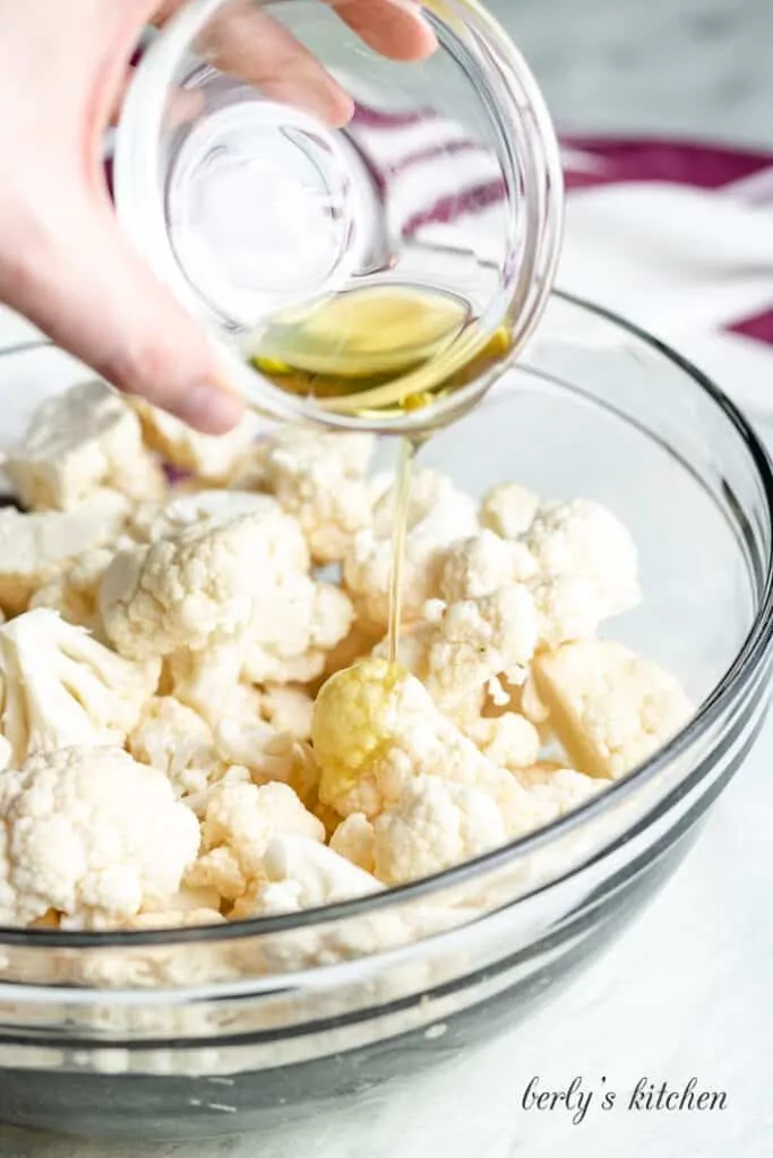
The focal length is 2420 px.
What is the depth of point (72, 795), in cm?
39.8
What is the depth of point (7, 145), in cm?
37.1
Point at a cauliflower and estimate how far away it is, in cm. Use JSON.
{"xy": [397, 746], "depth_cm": 42.4}
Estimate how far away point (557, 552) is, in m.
0.47
